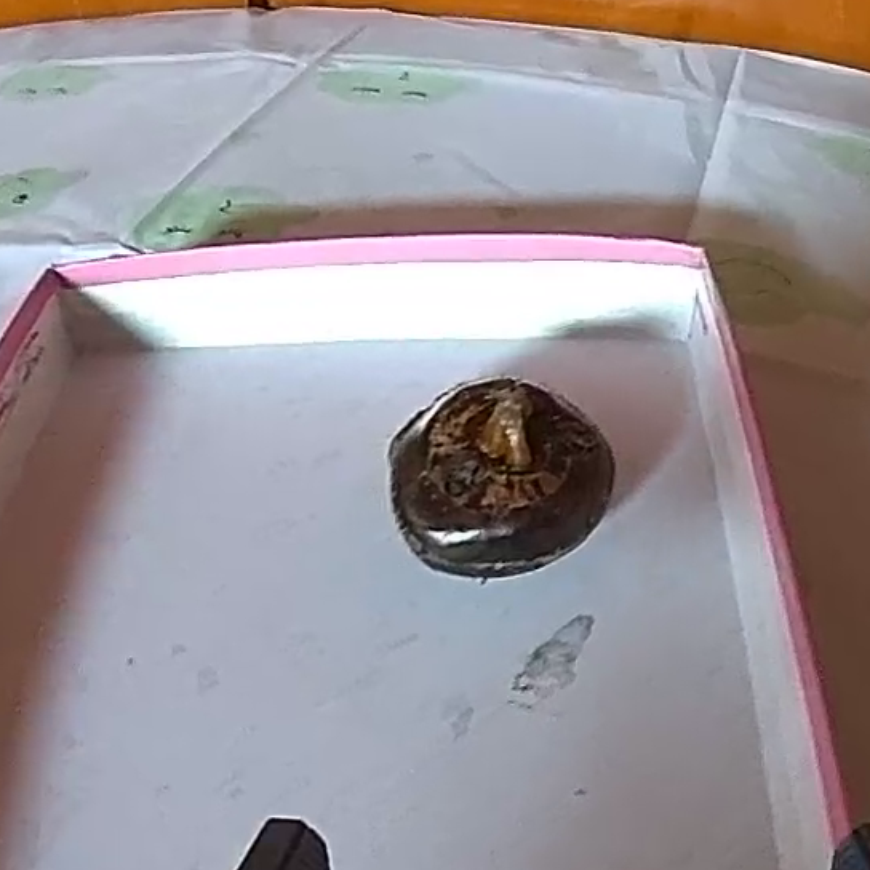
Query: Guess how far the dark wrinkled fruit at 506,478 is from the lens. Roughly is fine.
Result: 8 in
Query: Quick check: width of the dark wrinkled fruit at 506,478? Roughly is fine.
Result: 2 in
